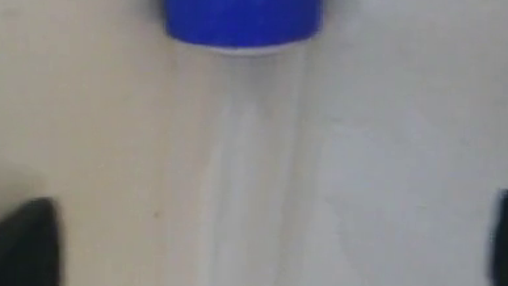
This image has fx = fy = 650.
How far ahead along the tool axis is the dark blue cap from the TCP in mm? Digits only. 20
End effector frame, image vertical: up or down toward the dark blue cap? up
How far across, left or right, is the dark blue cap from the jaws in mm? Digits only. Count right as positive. -9
